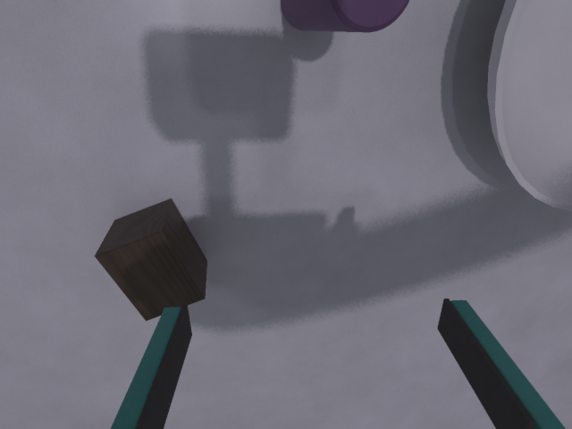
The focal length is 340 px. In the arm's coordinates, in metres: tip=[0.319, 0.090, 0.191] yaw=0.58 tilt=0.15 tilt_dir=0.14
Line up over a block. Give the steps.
Block: at (155, 259)
Where the gripper would land: (273, 186)
Gap right in the image ~ -0.060 m
Gap up in the image ~ -0.017 m
Image right, in the arm's axes = (cos(yaw), sin(yaw)) = (cos(0.58), sin(0.58)) = (0.836, 0.548)
Image up, in the arm's axes = (-sin(yaw), cos(yaw)) = (-0.548, 0.836)
Move = gap right * image right + gap up * image up = -0.060 * (0.836, 0.548) + (-0.017) * (-0.548, 0.836) = (-0.041, -0.047) m
New position = tip + move = (0.319, 0.090) + (-0.041, -0.047) = (0.278, 0.043) m
Distance to move = sqrt((-0.041)**2 + (-0.047)**2) = 0.062 m
Lined up to begin with (within 0.02 m)? 0.062 >= 0.02, so no
